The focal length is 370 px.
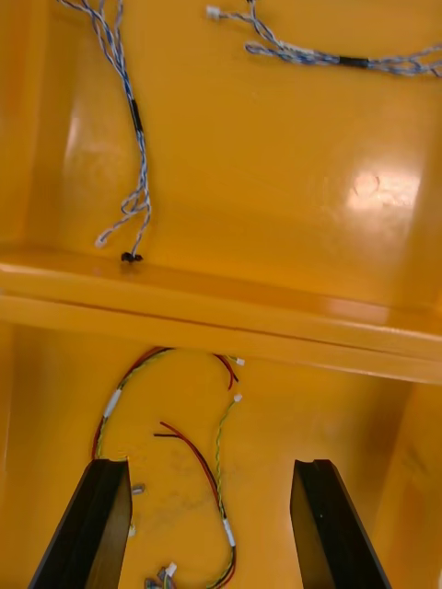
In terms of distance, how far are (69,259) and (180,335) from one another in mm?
91

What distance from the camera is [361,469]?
0.958ft

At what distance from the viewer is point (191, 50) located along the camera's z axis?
0.768 feet

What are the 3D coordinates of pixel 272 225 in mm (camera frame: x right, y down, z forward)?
(42, -48, 256)

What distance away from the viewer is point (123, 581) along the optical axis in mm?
291

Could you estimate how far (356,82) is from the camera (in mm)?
244

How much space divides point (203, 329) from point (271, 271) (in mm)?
85

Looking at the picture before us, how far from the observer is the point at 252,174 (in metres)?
0.250

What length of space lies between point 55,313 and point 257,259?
0.451 ft

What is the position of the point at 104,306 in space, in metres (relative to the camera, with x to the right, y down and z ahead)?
(-0.058, 0.006, 0.194)

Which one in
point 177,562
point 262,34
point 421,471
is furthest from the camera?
point 177,562

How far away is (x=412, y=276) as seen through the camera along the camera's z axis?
0.270 meters

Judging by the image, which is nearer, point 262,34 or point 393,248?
point 262,34

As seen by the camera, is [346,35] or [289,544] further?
[289,544]

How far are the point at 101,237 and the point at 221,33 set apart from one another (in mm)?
155

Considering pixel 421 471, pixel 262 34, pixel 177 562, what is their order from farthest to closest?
pixel 177 562 → pixel 421 471 → pixel 262 34

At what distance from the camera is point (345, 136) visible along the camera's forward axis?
250 millimetres

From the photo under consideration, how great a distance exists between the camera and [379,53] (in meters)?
0.242

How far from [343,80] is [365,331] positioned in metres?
0.170

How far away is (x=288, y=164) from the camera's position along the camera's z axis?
0.821ft

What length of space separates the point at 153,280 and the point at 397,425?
22.7cm

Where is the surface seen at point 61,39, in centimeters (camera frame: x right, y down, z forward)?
(-9.6, -16.2, 22.8)

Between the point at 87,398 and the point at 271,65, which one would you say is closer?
the point at 271,65
